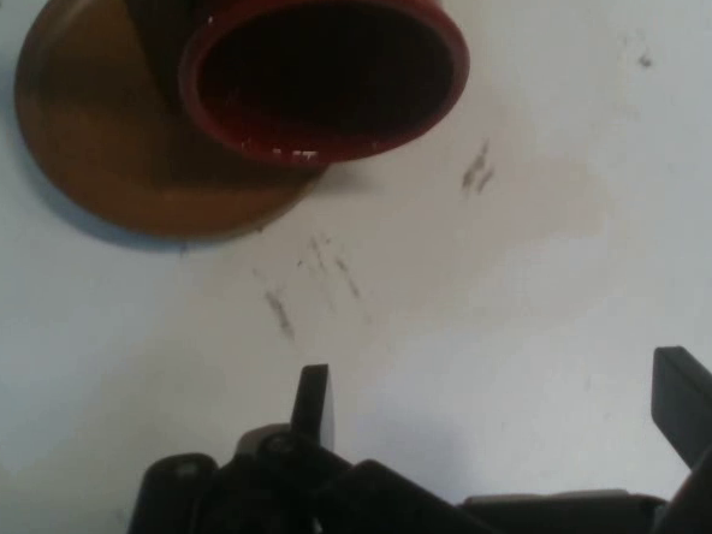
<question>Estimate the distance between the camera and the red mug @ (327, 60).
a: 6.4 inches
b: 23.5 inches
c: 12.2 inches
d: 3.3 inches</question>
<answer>c</answer>
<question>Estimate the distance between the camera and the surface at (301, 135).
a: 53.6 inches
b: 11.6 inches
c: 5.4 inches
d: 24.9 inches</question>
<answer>b</answer>
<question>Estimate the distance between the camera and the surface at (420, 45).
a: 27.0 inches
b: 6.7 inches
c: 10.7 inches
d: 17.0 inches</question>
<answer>c</answer>
